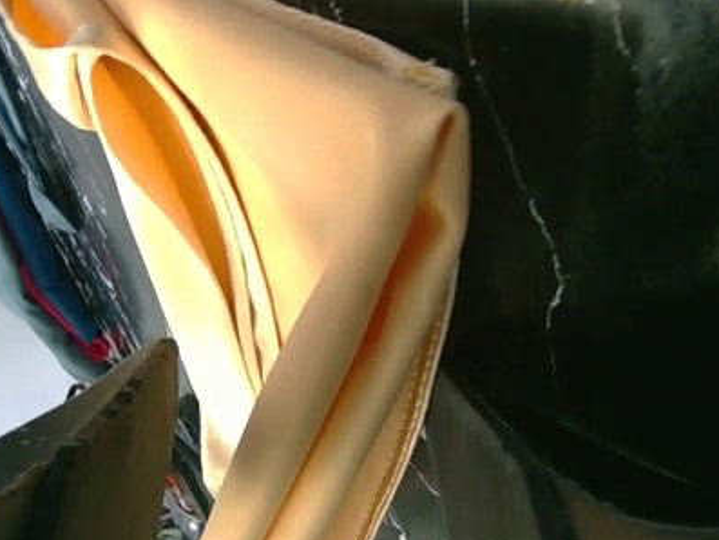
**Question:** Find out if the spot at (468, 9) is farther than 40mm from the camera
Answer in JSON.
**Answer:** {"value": true}

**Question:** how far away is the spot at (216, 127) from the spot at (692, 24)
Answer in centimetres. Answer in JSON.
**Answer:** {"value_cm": 9.5}

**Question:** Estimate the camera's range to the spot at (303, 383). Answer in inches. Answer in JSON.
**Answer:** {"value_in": 4.7}

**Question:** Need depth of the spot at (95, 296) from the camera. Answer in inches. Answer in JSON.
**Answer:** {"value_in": 20.5}

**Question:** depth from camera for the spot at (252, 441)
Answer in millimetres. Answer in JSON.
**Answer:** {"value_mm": 131}

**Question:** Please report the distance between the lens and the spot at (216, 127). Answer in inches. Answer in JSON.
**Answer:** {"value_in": 5.7}

